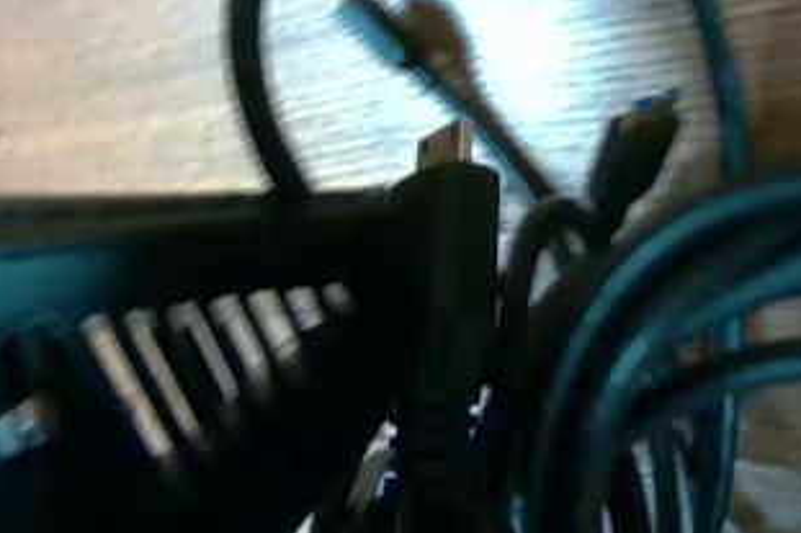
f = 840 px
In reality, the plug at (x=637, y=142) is 13mm wide.
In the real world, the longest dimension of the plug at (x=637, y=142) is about 28mm.
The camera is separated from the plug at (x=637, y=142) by 170mm.
